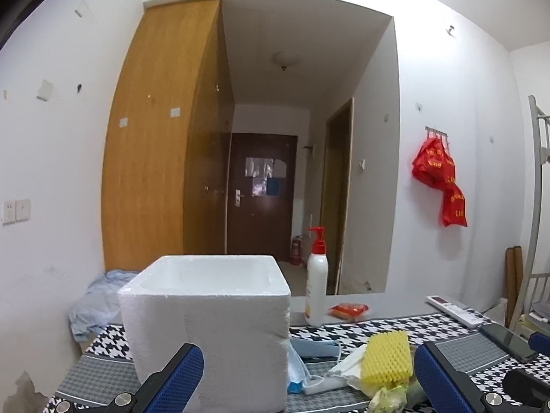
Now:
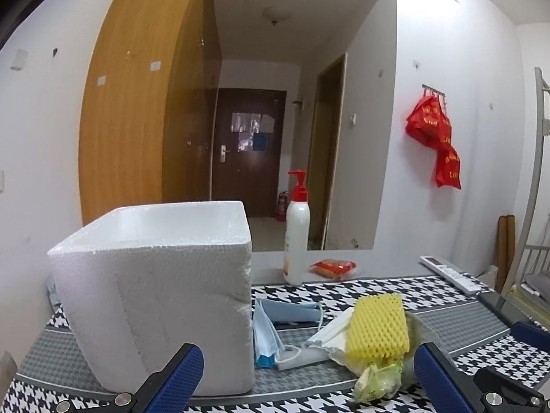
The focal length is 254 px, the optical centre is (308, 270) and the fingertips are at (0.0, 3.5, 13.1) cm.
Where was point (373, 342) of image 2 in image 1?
[383, 369]
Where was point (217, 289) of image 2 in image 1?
[264, 328]
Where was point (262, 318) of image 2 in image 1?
[291, 353]
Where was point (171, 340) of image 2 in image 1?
[224, 367]
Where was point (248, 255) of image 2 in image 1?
[288, 303]
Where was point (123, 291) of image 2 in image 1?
[189, 328]
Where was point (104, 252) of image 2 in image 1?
[175, 297]
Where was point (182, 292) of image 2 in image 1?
[238, 329]
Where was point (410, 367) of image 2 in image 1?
[414, 390]
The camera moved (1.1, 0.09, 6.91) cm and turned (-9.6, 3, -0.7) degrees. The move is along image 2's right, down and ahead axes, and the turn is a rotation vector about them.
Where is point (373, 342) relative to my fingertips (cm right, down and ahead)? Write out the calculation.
In image 1: (383, 369)
Lens distortion: too large to triangulate
Estimated depth ≈ 25.7 cm
Right of the camera ≈ 6.9 cm
Down from the camera ≈ 7.7 cm
From the fingertips = (right, down, depth) − fingertips = (6.9, 7.7, 25.7) − (0.0, 3.5, 13.1) = (6.9, 4.2, 12.6) cm
If I closed now, would that point be between the fingertips? no
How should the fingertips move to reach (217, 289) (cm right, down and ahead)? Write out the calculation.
In image 1: (264, 328)
Lens distortion: too large to triangulate
Estimated depth ≈ 17.7 cm
Right of the camera ≈ -6.7 cm
Down from the camera ≈ 1.4 cm
From the fingertips = (right, down, depth) − fingertips = (-6.7, 1.4, 17.7) − (0.0, 3.5, 13.1) = (-6.7, -2.1, 4.6) cm
If I closed now, would that point be between the fingertips? no
